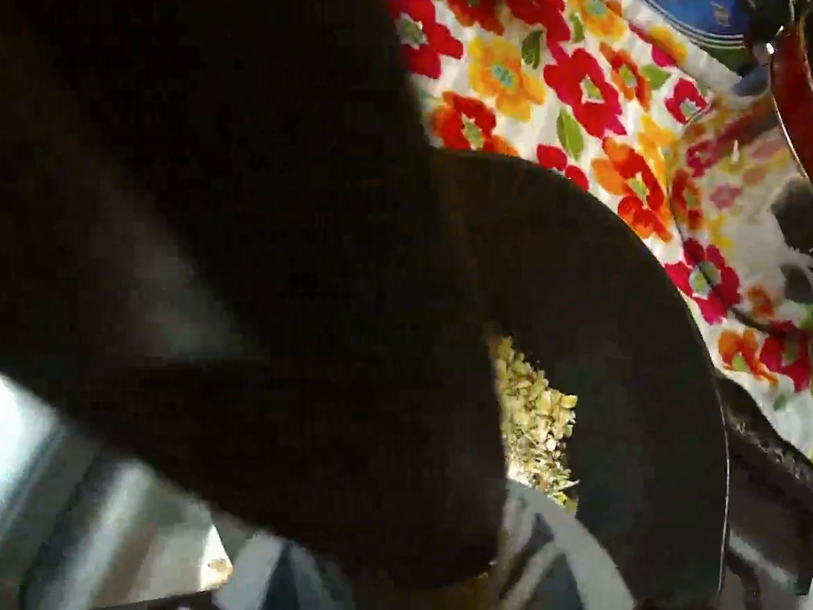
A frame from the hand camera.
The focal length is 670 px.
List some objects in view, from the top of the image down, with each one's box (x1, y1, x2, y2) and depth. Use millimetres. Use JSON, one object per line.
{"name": "black frying pan", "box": [434, 150, 729, 604], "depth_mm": 240}
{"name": "chopped food", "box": [490, 336, 578, 512], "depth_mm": 267}

